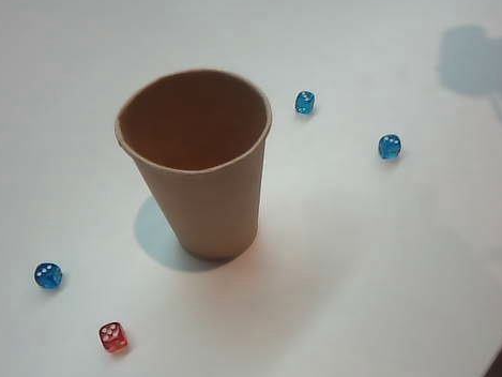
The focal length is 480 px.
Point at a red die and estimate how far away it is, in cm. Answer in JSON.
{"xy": [112, 336], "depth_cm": 26.4}
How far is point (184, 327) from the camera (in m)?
0.276
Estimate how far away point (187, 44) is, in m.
0.426
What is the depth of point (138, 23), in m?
0.450
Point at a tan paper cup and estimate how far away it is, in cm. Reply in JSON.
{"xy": [194, 130], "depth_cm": 27.9}
